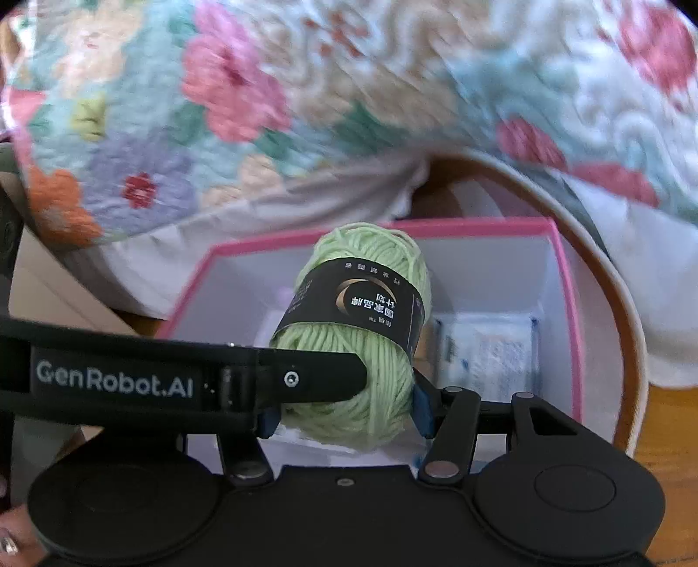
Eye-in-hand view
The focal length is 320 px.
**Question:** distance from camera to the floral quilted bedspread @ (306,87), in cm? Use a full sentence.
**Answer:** The distance from the camera to the floral quilted bedspread @ (306,87) is 18.0 centimeters.

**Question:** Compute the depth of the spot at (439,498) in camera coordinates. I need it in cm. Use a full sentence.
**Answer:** From the viewpoint of this photo, the spot at (439,498) is 5.0 centimeters away.

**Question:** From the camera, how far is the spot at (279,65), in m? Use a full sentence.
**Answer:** The estimated depth of the spot at (279,65) from the camera is 0.167 meters.

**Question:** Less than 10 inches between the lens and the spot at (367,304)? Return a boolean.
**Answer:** true

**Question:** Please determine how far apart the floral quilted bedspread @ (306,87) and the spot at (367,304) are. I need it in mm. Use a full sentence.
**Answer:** The Euclidean distance from the floral quilted bedspread @ (306,87) to the spot at (367,304) measures 157 millimeters.

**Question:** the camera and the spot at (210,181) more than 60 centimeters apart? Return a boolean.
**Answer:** false

